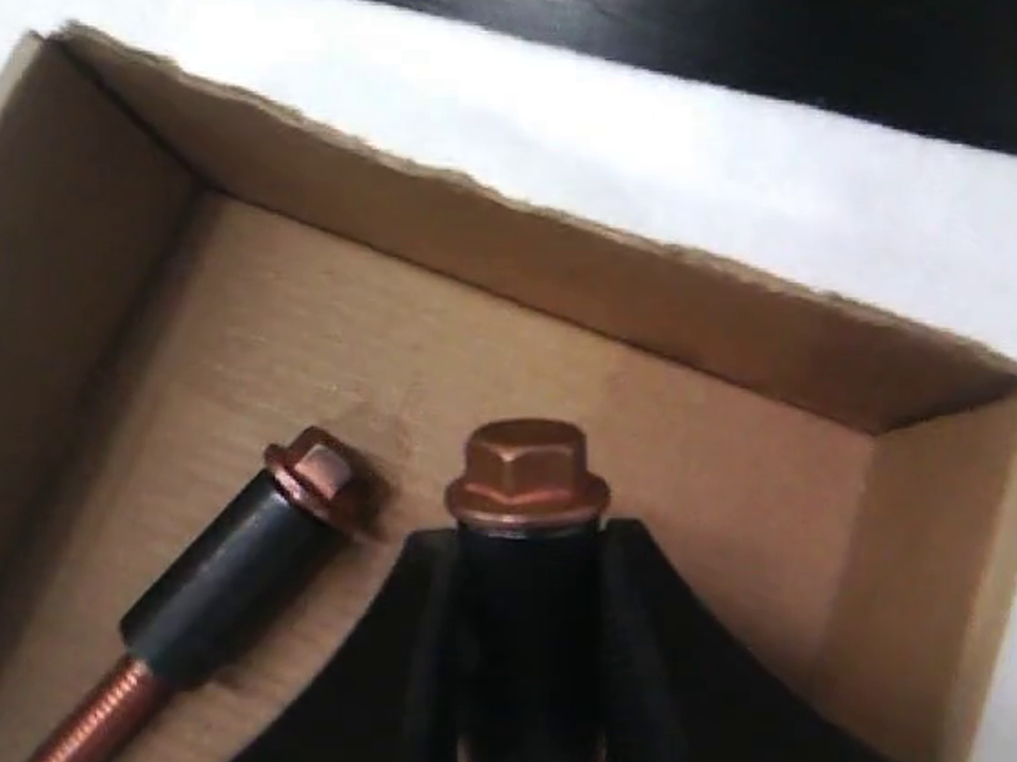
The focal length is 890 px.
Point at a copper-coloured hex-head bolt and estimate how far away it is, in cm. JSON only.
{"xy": [527, 480], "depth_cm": 10.1}
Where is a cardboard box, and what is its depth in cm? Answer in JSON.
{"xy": [183, 274], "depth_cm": 18.3}
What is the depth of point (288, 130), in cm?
13.4
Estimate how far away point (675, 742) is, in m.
0.08
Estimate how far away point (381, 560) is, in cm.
16.8
